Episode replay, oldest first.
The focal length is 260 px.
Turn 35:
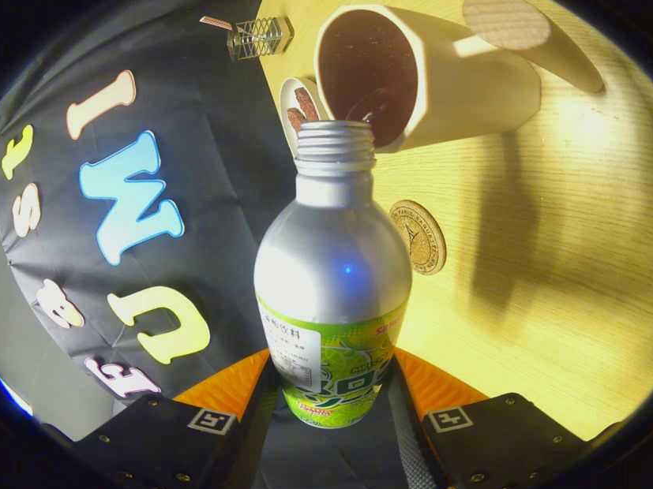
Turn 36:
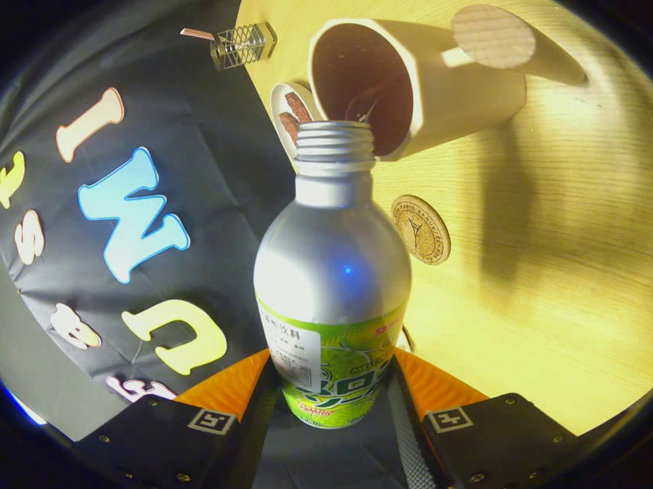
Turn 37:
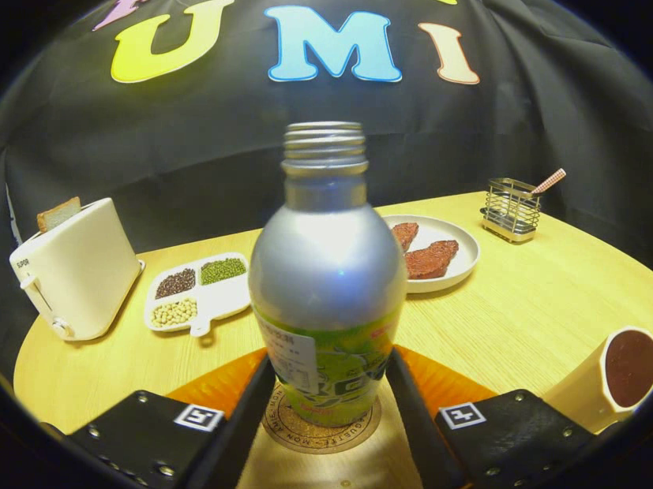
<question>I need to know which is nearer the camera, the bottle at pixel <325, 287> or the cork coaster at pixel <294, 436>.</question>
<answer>the bottle</answer>
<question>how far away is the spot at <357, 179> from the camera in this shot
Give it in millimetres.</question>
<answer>around 80 millimetres</answer>
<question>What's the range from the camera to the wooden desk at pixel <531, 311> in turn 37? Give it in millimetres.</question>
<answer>around 201 millimetres</answer>
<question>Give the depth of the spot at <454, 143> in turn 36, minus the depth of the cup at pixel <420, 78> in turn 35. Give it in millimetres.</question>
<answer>126 millimetres</answer>
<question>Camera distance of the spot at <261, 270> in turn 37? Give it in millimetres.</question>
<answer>around 83 millimetres</answer>
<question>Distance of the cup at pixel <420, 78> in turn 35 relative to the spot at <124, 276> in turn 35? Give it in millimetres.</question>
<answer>around 821 millimetres</answer>
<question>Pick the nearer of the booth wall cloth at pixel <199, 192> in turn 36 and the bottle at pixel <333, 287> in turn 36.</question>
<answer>the bottle</answer>
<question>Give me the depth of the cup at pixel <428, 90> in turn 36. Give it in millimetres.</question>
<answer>around 64 millimetres</answer>
